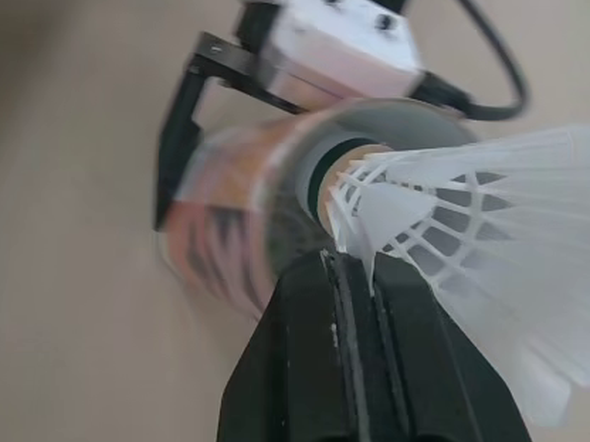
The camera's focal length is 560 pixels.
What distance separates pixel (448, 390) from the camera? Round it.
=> 6 centimetres.
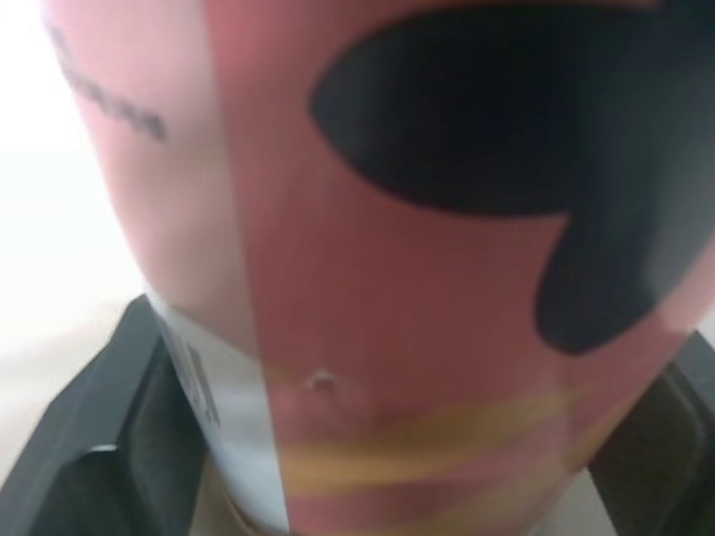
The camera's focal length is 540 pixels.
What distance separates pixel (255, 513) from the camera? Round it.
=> 7 centimetres.
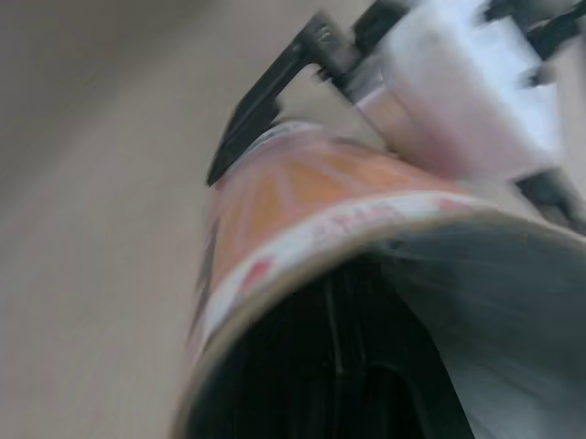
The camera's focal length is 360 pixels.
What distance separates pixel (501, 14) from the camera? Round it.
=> 8 centimetres.
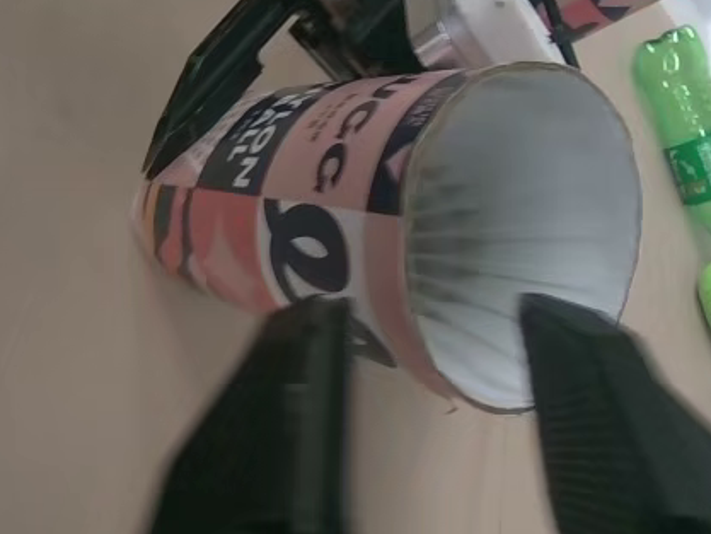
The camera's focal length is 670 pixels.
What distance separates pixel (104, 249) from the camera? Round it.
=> 20 centimetres.
